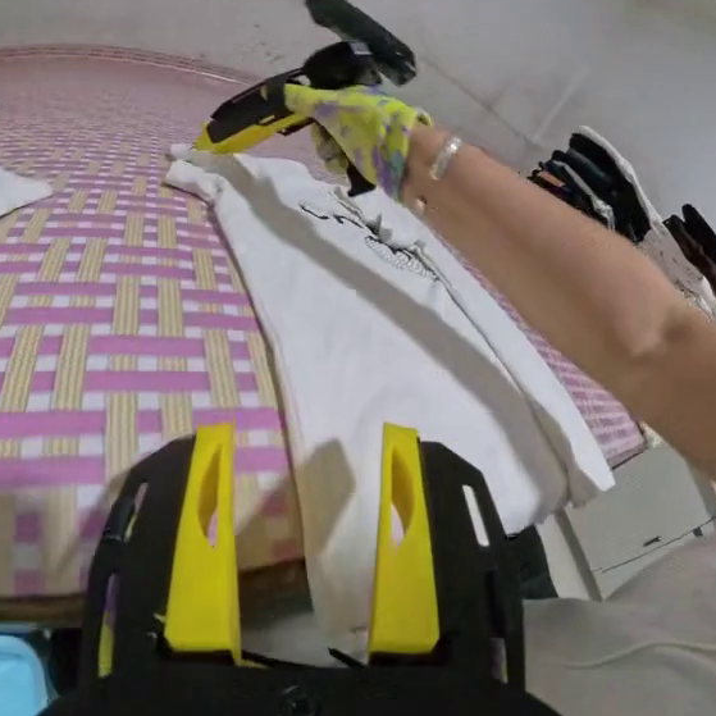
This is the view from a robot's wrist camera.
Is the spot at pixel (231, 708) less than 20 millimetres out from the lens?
No
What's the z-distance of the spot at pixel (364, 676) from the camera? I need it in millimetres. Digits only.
42
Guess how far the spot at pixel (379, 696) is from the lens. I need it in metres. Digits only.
0.039
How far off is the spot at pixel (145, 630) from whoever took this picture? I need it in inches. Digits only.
1.9
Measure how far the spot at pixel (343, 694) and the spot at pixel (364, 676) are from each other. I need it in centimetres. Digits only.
0.5
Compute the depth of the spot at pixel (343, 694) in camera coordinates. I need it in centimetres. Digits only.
3.9
